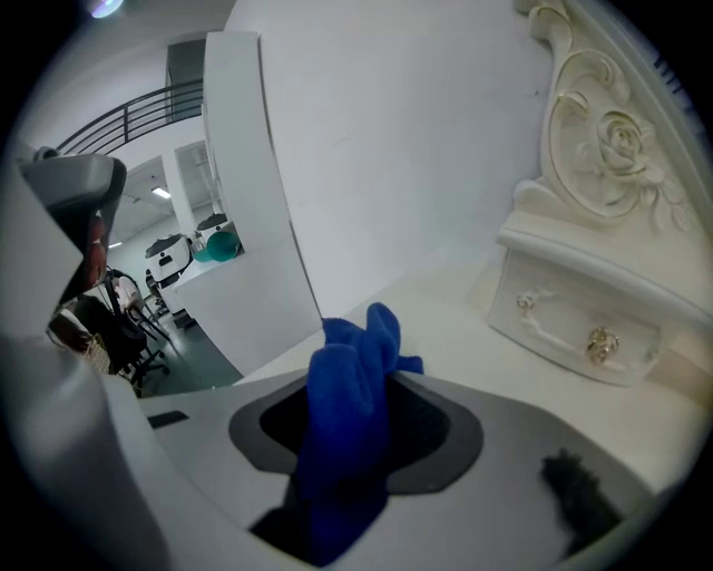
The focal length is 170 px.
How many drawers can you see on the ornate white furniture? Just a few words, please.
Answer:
One drawer
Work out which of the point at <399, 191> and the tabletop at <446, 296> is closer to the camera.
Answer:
The tabletop at <446, 296>
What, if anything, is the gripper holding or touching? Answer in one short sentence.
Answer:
It is holding a piece of blue cloth.
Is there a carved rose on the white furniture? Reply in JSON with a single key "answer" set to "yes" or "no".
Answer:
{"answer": "yes"}
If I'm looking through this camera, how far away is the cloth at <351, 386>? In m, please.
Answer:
0.07 metres
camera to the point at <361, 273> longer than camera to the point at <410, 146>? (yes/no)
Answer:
Yes
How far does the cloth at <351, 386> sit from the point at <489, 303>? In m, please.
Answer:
0.17 metres
